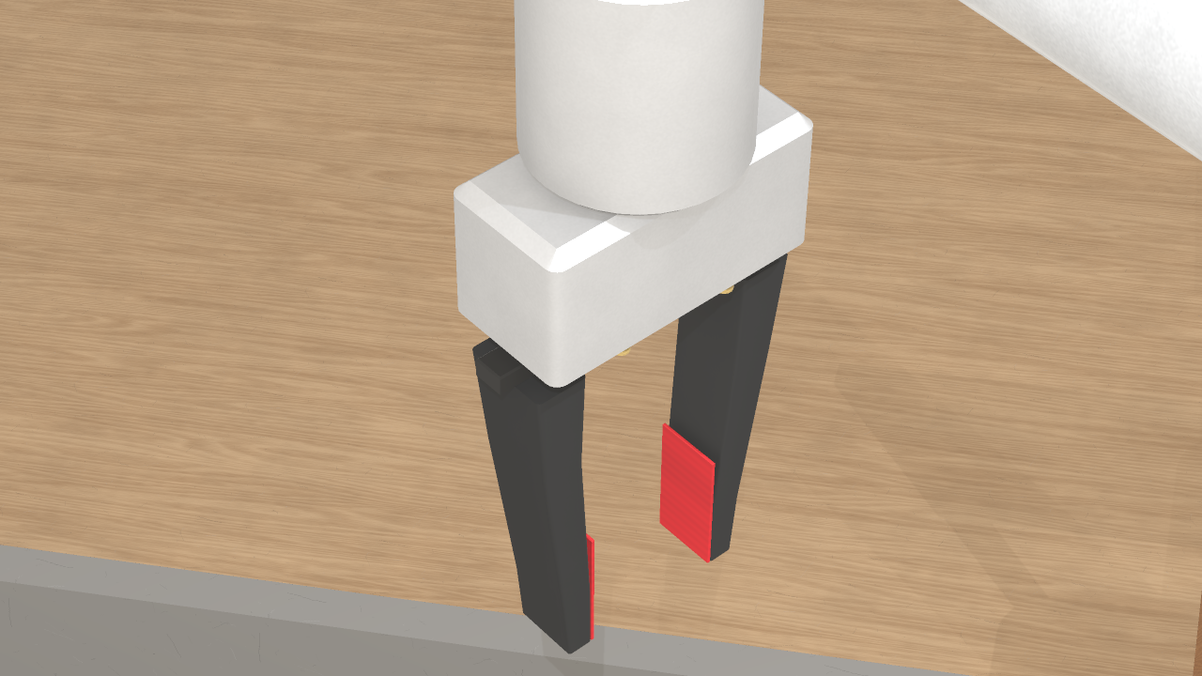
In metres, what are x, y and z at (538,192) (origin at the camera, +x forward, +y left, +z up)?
(0.632, 0.014, 0.034)

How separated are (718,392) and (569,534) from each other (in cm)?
5.7

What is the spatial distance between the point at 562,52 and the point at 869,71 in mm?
2536

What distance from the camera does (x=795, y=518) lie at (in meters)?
2.55

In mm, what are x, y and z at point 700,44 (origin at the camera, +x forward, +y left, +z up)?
(593, -22, 64)

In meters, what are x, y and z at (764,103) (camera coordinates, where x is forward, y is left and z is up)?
(0.657, -0.039, 0.056)

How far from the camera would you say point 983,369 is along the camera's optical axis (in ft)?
8.84

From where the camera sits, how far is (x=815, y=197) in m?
2.93

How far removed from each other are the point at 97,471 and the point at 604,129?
83.33 inches

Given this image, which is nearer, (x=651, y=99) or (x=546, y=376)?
(x=651, y=99)

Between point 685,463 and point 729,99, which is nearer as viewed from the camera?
point 729,99

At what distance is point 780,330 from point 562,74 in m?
2.17

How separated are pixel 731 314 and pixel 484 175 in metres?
0.09

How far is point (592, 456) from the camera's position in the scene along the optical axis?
8.628ft

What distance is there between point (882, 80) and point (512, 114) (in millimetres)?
421

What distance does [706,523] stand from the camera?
74.6cm

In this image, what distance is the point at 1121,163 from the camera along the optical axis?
2939 millimetres

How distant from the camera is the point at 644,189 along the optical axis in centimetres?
61.7

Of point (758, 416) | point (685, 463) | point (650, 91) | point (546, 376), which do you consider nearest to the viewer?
point (650, 91)

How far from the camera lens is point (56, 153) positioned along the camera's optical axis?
307.9 centimetres

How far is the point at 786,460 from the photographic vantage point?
2.61m

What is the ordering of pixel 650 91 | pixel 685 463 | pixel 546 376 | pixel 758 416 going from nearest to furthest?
1. pixel 650 91
2. pixel 546 376
3. pixel 685 463
4. pixel 758 416
